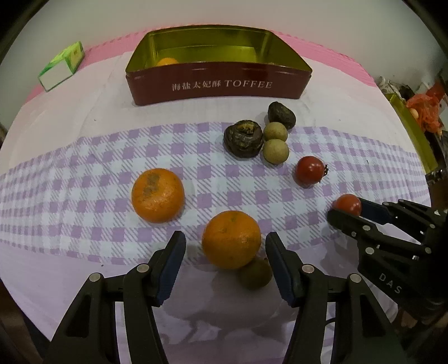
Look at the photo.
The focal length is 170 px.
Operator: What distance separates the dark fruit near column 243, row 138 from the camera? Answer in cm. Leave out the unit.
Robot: 14.8
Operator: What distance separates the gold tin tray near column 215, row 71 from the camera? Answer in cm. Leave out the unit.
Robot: 15.6
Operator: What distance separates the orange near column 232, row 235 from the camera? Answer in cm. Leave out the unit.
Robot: 10.7
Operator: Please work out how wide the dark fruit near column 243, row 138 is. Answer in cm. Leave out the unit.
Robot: 3.6
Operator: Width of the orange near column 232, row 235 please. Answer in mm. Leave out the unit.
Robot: 38
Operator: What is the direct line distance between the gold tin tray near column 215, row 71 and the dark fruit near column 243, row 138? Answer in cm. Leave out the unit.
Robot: 8.8
